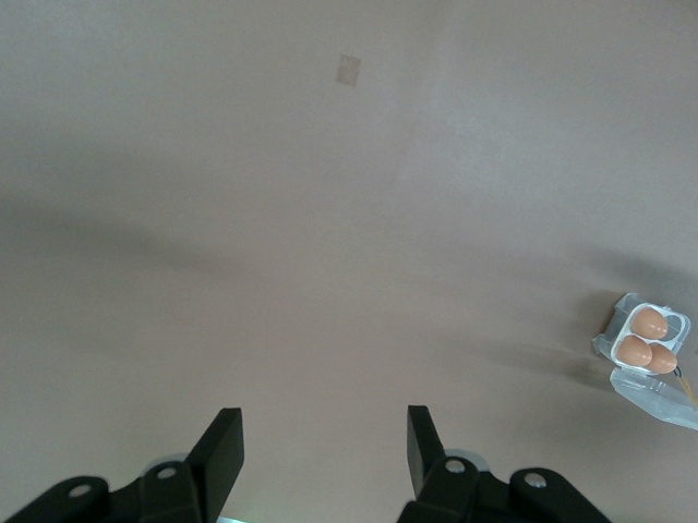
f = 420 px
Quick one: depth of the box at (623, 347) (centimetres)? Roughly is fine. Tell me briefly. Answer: 59 cm from the camera.
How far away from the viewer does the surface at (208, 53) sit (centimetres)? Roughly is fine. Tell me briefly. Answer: 44 cm, roughly.
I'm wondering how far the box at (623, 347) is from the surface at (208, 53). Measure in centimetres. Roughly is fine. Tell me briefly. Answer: I'd say 65 cm.
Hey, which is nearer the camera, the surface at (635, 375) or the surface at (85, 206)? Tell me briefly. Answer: The surface at (85, 206) is the nearer one.
